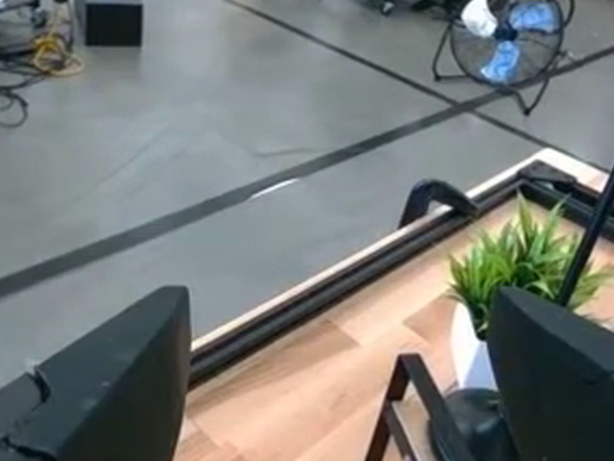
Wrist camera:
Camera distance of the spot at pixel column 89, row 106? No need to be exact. I'd estimate 2.9 metres.
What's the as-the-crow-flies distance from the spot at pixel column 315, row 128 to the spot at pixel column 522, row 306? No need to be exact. The distance is about 3.0 metres.
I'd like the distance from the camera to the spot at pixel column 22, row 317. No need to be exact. 1.8 metres.
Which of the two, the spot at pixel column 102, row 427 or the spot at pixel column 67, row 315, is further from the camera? It's the spot at pixel column 67, row 315.
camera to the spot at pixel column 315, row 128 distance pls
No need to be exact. The camera is 3.1 metres from the spot at pixel column 315, row 128.
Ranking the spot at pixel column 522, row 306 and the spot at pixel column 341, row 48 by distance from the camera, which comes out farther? The spot at pixel column 341, row 48 is further.
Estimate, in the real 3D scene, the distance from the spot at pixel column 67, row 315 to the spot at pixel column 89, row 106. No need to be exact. That's roughly 1.3 metres.
